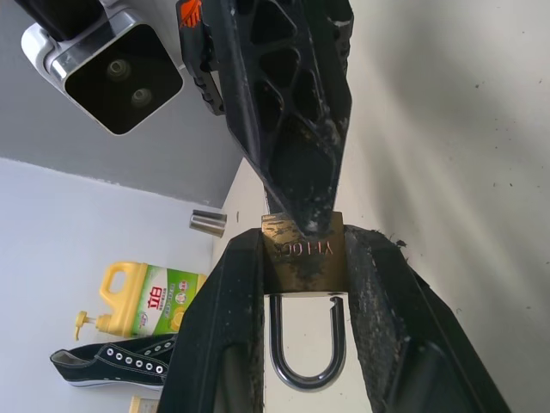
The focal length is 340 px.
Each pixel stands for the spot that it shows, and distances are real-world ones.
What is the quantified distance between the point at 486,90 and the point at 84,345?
0.620m

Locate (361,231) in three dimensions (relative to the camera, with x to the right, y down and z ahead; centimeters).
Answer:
(2.3, 0.6, 9.0)

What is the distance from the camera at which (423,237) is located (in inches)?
6.98

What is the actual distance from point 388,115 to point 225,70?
0.180 m

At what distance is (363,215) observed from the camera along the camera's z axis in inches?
9.32

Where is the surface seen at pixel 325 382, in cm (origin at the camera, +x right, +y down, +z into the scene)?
(1.6, 5.3, 10.2)

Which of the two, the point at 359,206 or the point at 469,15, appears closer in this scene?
the point at 469,15

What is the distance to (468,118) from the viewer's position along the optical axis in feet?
0.537

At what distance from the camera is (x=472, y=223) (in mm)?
150

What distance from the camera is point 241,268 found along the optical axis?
7.5 cm

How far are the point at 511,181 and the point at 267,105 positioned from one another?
11.7cm

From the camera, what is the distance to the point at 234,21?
0.076 m

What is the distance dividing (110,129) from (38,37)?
0.133ft

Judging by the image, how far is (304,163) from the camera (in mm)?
72

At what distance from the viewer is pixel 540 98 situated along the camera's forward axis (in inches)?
5.17

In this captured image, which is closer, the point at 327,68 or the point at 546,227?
the point at 327,68

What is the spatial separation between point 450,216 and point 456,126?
0.155ft

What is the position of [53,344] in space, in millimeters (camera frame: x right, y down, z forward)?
(-351, 218, 530)

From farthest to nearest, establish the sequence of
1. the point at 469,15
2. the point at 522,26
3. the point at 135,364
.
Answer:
the point at 135,364 > the point at 469,15 > the point at 522,26

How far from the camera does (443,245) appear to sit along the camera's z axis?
0.163 metres

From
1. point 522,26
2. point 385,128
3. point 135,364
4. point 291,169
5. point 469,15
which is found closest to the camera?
point 291,169

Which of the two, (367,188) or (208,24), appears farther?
(367,188)

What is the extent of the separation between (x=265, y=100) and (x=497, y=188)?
0.119m
